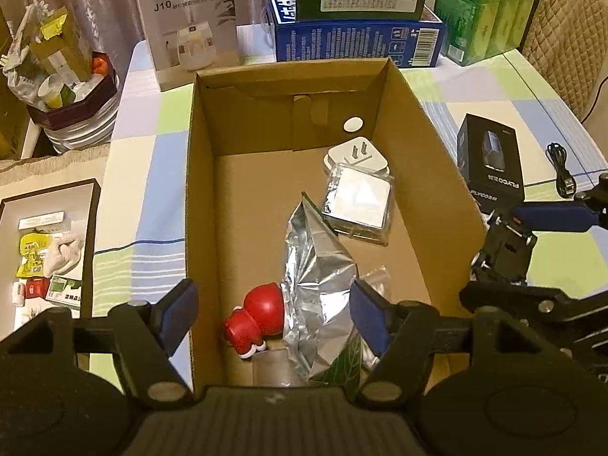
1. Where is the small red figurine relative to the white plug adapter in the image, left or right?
left
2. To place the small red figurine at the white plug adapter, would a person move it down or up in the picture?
up
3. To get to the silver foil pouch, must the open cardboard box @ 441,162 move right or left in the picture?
left
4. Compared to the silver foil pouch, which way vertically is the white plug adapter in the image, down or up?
up
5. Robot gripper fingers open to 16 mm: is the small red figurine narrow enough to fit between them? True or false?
false
